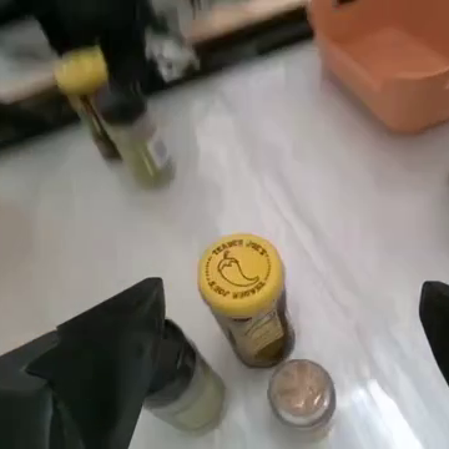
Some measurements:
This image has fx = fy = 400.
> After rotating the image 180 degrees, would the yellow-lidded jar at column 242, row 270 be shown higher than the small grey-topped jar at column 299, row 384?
No.
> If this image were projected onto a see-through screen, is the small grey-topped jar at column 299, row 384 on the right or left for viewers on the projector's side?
Right.
